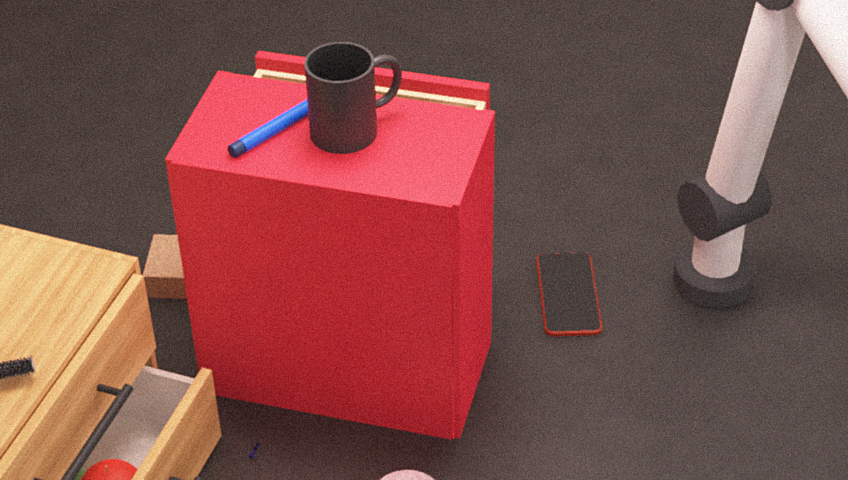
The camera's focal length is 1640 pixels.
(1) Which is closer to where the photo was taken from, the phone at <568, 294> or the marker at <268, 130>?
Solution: marker
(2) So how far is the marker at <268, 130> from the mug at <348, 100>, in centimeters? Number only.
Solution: 11
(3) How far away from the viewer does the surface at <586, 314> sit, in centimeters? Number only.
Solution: 204
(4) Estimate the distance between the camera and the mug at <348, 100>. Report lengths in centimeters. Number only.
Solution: 169
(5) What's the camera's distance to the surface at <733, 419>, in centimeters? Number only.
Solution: 192
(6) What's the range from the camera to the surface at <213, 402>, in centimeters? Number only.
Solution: 185
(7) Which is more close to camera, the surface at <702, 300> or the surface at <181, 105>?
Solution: surface at <702, 300>
